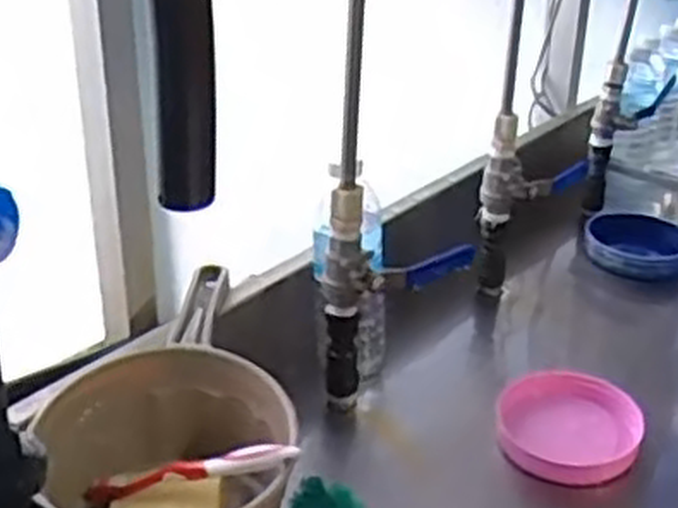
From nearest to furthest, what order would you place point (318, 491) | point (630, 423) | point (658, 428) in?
1. point (318, 491)
2. point (630, 423)
3. point (658, 428)

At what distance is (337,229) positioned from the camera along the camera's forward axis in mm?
768

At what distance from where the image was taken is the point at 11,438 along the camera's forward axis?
569 millimetres

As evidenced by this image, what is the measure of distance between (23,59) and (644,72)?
855 mm

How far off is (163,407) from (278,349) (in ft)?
0.52

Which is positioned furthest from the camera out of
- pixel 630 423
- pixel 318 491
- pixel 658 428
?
pixel 658 428

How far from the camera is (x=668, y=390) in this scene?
1.02 metres

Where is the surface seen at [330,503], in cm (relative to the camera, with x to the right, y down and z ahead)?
(-0.4, 17.7, 69.7)

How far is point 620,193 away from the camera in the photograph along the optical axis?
1333 millimetres

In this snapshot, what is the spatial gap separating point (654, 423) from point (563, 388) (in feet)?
0.81

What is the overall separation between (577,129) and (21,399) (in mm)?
789

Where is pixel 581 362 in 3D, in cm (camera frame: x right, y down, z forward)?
(27.3, 12.3, 106.3)

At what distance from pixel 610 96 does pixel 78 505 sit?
0.74 meters

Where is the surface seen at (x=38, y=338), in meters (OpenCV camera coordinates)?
(-0.275, 0.078, 0.943)

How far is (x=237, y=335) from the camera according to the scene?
86.7cm

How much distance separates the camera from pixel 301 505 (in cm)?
69.8

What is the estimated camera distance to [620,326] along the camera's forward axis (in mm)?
1039

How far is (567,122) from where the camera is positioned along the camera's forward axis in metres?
1.21

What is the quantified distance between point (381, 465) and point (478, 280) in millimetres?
214

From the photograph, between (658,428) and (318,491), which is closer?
(318,491)

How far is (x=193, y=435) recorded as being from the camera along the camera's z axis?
2.477ft

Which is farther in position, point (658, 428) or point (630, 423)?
point (658, 428)
